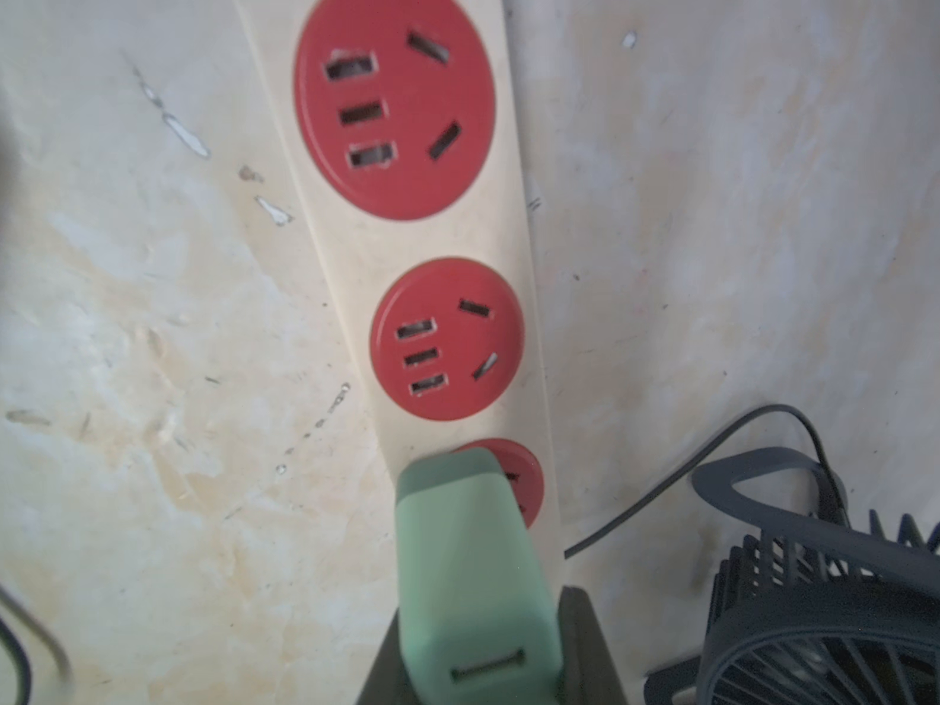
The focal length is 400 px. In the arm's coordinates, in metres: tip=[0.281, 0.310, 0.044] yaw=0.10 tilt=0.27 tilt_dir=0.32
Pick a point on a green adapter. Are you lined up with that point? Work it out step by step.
Green adapter: pixel (470, 566)
Where the gripper would land: (425, 493)
Error right in the image ≈ -0.002 m
Error up in the image ≈ 0.028 m (measured in the arm's xy plane; from this camera angle, the point appears below the landing spot)
Image right, in the arm's axes = (cos(yaw), sin(yaw)) = (cos(0.10), sin(0.10)) = (0.995, 0.100)
Image up, in the arm's axes = (-sin(yaw), cos(yaw)) = (-0.100, 0.995)
Move = error right * image right + error up * image up = -0.002 * (0.995, 0.100) + 0.028 * (-0.100, 0.995) = (-0.005, 0.028) m
Target = tip + move = (0.281, 0.310) + (-0.005, 0.028) = (0.276, 0.338) m
Length of the move = sqrt((-0.005)^2 + 0.028^2) = 0.028 m
Lined up (within 0.02 m)? 0.028 >= 0.02, so no
